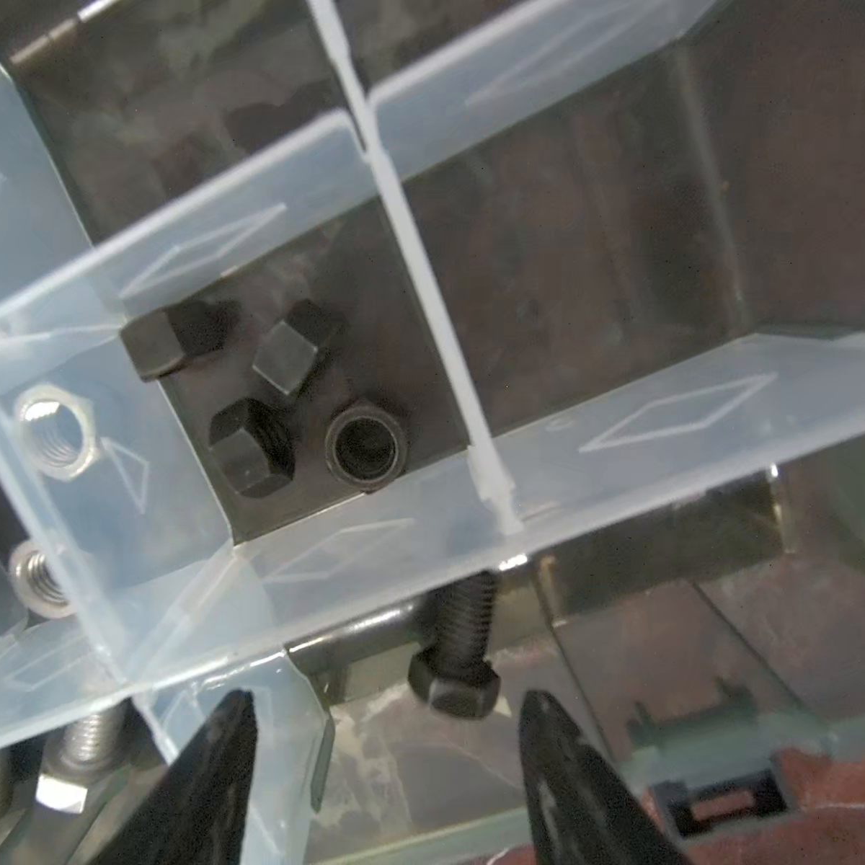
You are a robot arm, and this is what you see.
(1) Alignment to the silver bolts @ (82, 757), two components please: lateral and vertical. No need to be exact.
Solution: 4 inches left, 2 inches down
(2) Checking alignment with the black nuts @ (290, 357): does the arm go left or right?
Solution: Left
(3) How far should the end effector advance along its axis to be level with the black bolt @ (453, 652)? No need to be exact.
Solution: 1 inch
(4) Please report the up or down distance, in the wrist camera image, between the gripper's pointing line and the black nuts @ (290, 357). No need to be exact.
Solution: 2 inches up
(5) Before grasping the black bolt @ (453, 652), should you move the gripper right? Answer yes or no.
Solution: Yes
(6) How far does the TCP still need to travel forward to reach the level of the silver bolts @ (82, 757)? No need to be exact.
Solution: 1 inch
